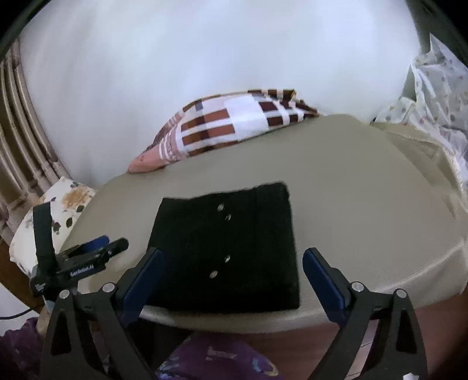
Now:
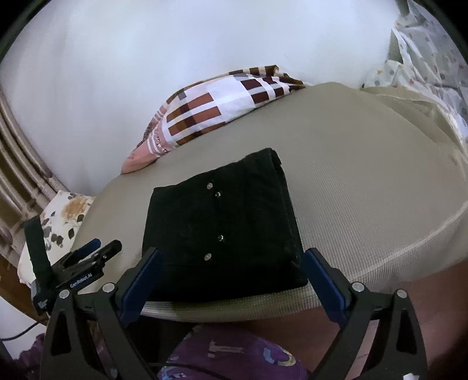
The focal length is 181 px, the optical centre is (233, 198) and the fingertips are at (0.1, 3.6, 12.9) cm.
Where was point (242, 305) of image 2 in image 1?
[240, 321]
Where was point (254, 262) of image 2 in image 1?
[256, 284]
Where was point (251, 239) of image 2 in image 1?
[255, 263]
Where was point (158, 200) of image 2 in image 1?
[166, 210]
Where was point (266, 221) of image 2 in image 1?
[270, 249]
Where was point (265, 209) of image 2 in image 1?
[270, 238]
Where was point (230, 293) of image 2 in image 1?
[229, 308]
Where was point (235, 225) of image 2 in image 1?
[241, 248]
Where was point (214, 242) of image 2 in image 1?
[219, 260]
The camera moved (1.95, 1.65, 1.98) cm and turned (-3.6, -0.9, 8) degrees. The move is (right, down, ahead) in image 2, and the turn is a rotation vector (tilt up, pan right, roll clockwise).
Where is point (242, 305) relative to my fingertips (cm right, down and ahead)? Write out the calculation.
Match in image 1: (240, 321)
Lens distortion: too large to triangulate
Depth ≈ 17.6 cm
Right of the camera ≈ 1.1 cm
Down from the camera ≈ 12.0 cm
Offset = (right, down, depth) - fingertips = (1.1, 12.0, 17.6) - (0.1, 3.6, 12.9) = (1.0, 8.4, 4.7) cm
Between the fingers? no
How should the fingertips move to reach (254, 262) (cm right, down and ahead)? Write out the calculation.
Match in image 1: (256, 284)
Lens distortion: too large to triangulate
Depth ≈ 16.5 cm
Right of the camera ≈ 2.1 cm
Down from the camera ≈ 6.1 cm
Offset = (right, down, depth) - fingertips = (2.1, 6.1, 16.5) - (0.1, 3.6, 12.9) = (2.0, 2.5, 3.6) cm
Between the fingers? no
